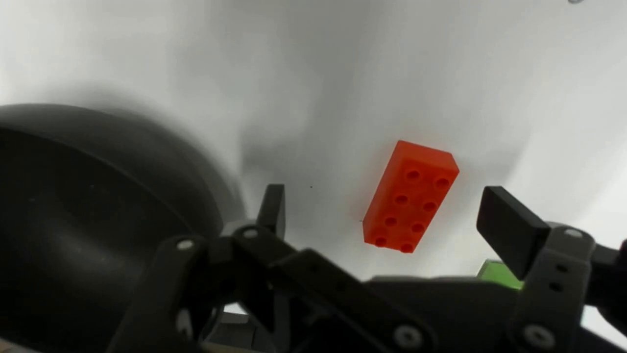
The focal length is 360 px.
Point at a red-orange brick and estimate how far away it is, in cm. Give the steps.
Position in the image: (414, 196)
Edges: (388, 248), (432, 148)
Size in the image = √((432 - 388)² + (248 - 148)²) = 109 px
True size ≈ 6.4 cm
Depth = focal length × true size / size in the image = 360 × 6.4 / 109 = 21.1 cm
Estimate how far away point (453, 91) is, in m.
0.181
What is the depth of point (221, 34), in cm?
17.4
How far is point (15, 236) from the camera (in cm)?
22.7
